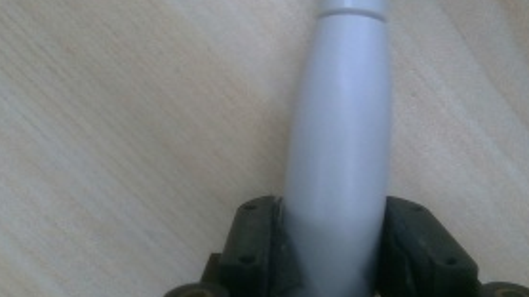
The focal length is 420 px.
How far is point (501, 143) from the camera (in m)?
0.117
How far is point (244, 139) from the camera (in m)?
0.116
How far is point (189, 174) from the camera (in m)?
0.118
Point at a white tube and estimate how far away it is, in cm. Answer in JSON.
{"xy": [333, 197], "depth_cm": 8.5}
